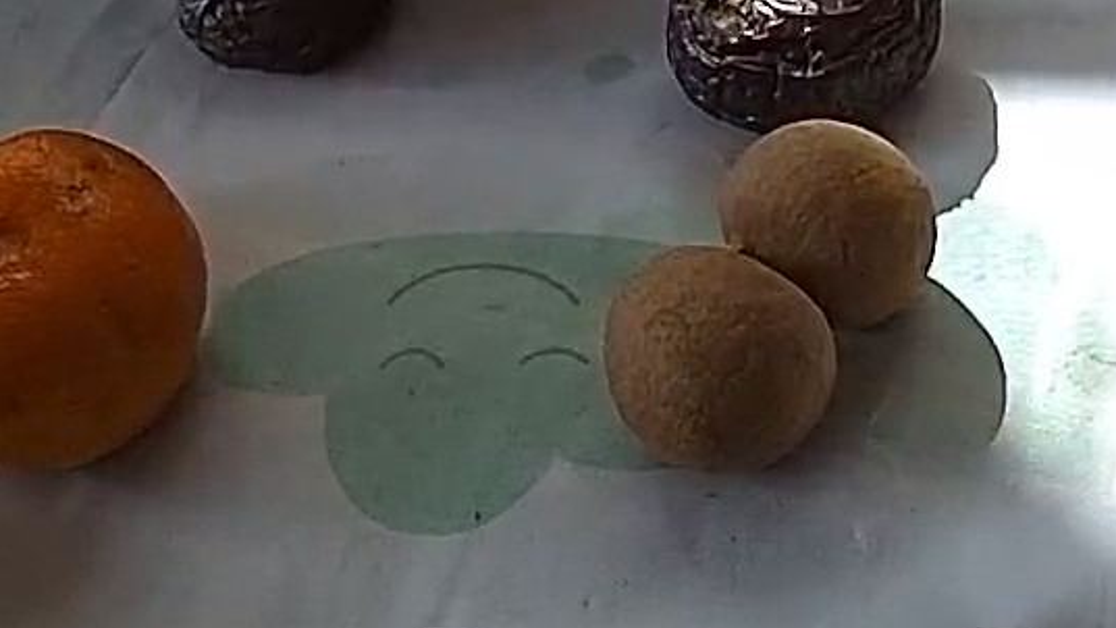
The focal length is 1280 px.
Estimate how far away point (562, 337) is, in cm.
15.7
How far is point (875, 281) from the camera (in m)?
0.143
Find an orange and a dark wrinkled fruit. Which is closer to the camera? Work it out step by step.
Orange: at (40, 277), depth: about 12.9 cm
Dark wrinkled fruit: at (813, 5), depth: about 16.3 cm
Comparison: 12.9 < 16.3
Answer: orange
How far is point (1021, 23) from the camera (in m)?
0.188
